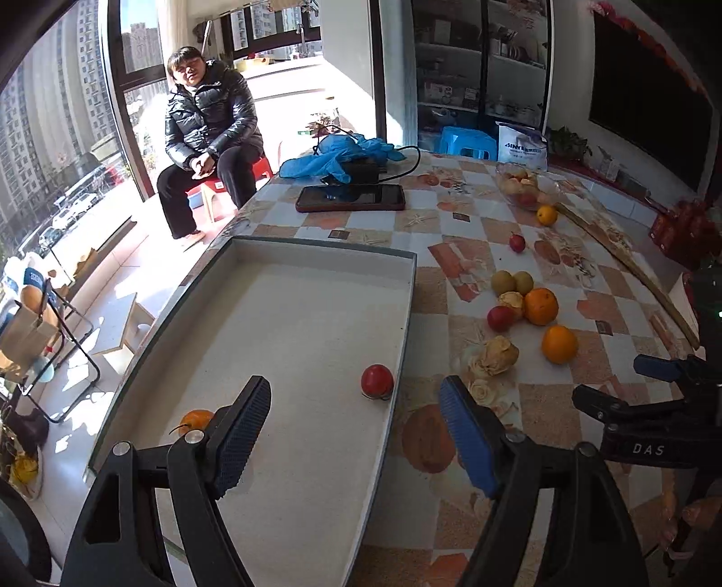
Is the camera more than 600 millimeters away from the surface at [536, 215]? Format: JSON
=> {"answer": false}
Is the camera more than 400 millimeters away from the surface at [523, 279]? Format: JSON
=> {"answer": false}
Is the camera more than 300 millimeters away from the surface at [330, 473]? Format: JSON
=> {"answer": false}
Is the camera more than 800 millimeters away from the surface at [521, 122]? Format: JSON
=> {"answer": true}
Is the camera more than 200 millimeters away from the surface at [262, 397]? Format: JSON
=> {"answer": false}
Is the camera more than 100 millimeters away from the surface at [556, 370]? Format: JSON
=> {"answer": true}
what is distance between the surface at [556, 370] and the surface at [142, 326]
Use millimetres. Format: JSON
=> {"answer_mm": 1312}
